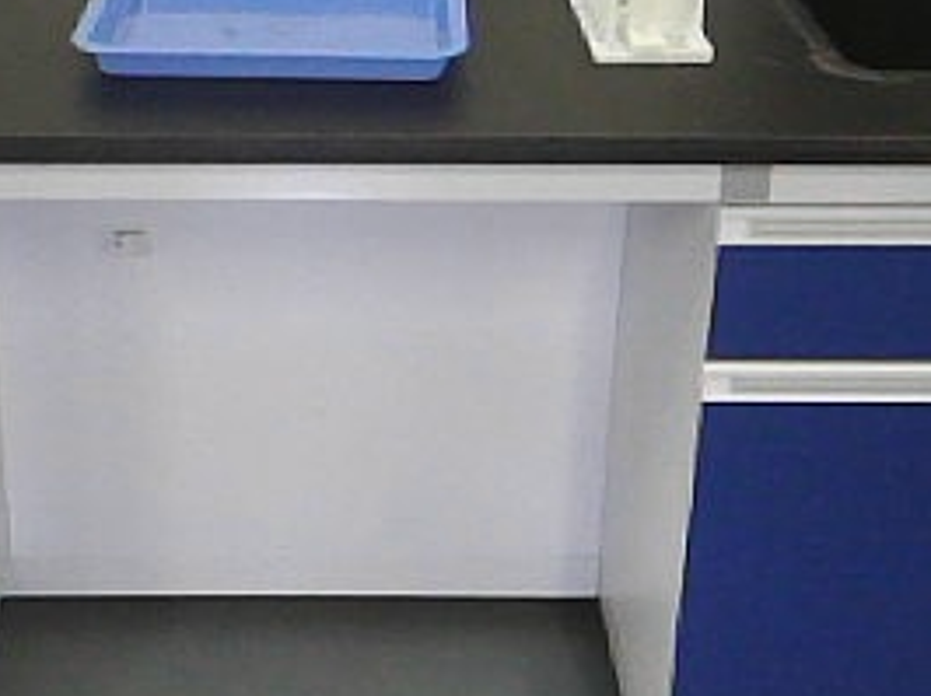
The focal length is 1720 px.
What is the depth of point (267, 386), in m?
1.850
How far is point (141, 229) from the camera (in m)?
1.765
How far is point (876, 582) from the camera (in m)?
1.539
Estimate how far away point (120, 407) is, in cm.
185.9
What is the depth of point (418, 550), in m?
1.928
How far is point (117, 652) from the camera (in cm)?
194.6
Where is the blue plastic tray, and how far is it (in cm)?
(299, 5), 160.0 cm
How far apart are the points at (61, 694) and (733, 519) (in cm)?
79.6
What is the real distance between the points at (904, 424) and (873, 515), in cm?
9.2
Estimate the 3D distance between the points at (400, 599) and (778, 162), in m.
0.834
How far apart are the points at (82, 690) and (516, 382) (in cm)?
58.4
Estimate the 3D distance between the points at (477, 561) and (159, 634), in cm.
37.7
